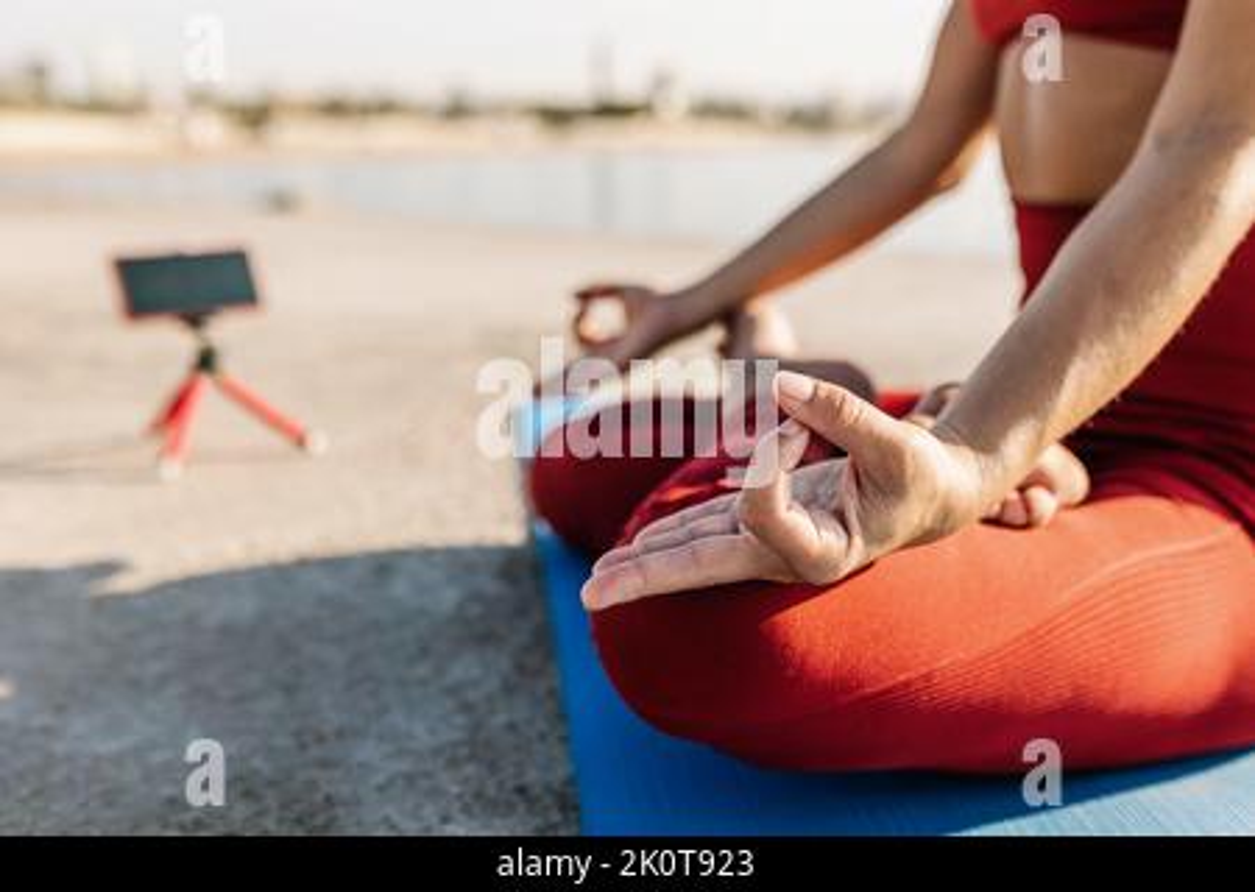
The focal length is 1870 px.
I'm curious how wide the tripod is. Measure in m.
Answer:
0.15 m
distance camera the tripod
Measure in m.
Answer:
1.85 m
